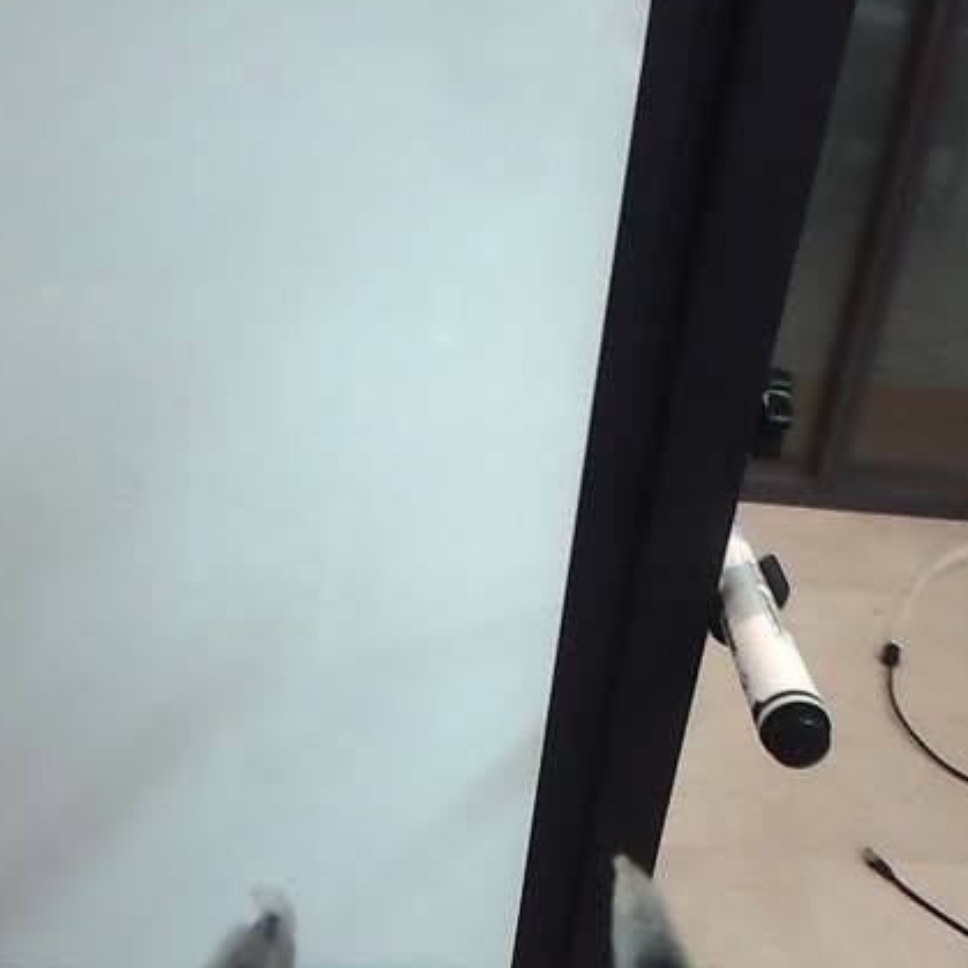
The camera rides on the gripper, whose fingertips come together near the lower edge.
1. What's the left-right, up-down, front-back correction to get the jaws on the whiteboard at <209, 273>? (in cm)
left by 6.9 cm / up by 0.9 cm / forward by 15.8 cm
